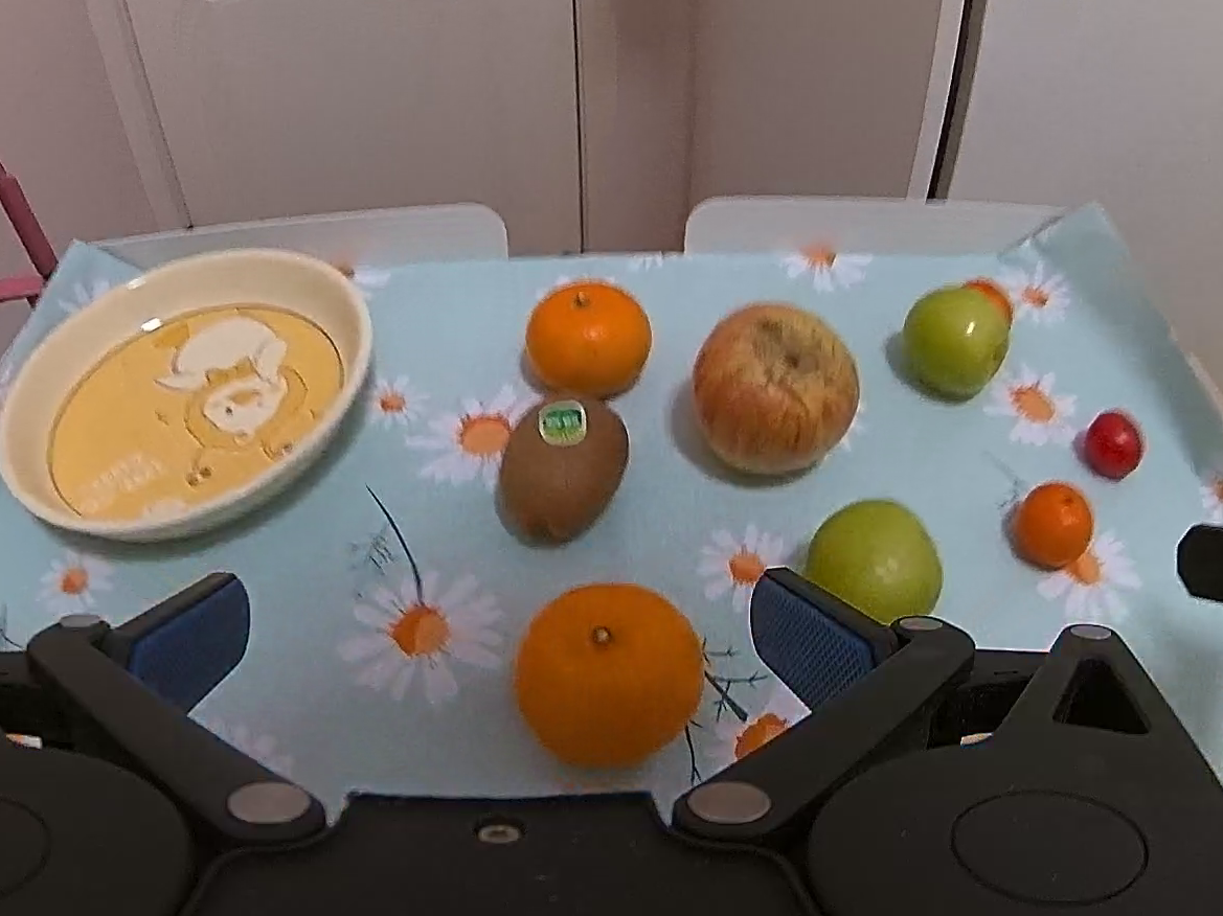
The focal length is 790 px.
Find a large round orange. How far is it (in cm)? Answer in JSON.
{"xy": [610, 666], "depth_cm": 22.1}
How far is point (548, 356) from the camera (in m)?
0.357
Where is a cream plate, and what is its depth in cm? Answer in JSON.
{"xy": [174, 402], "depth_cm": 38.6}
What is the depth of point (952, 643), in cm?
8.5
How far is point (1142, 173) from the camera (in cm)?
45.4
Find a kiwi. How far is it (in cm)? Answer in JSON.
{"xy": [569, 450], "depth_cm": 30.3}
